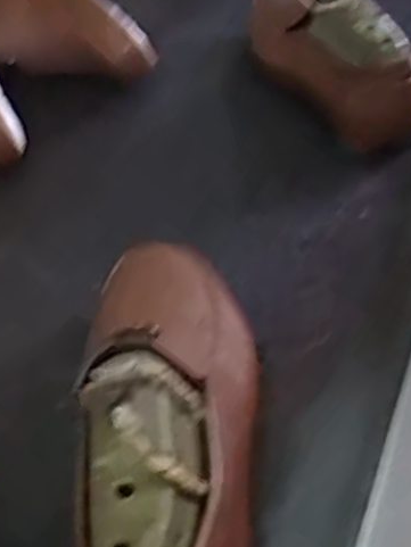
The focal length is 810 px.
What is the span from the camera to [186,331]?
1.468ft

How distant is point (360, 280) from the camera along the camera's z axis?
527mm

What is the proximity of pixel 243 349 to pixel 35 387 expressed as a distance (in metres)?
0.136

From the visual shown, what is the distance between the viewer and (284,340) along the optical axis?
482 mm

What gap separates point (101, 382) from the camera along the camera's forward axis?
0.346 meters

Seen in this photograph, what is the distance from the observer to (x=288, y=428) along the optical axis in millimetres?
440

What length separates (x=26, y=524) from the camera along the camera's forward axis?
0.459 meters

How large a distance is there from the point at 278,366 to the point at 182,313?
63 mm

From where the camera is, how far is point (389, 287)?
53.0cm

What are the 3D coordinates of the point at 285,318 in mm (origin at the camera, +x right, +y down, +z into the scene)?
(49, 28, 494)

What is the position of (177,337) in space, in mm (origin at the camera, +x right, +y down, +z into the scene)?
(-15, 35, 446)

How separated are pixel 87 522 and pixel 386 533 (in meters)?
0.127

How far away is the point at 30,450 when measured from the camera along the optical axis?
1.570 feet

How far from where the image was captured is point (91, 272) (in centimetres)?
52.7

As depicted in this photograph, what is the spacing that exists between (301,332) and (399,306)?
0.263 ft

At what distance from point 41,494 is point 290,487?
14.3 centimetres

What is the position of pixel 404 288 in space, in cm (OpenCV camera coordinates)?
(13.3, 1.0, 53.5)
